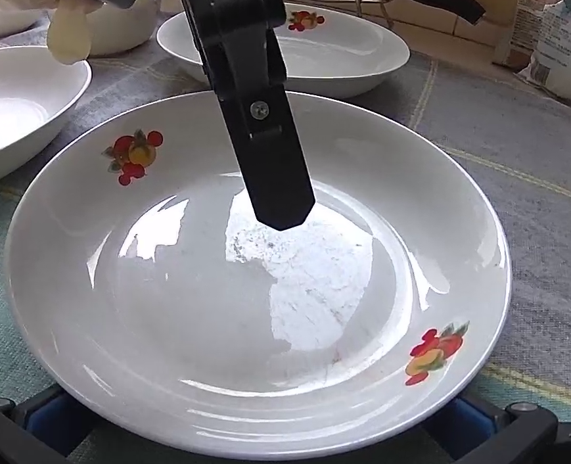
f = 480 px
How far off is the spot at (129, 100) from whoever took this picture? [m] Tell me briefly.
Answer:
Estimated at 0.306 m.
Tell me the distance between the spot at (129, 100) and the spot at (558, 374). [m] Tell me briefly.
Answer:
0.290 m
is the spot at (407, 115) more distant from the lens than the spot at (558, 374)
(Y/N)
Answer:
Y
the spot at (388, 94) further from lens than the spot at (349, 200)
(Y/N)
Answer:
Y
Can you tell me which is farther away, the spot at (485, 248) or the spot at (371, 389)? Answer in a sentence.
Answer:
The more distant is the spot at (485, 248).
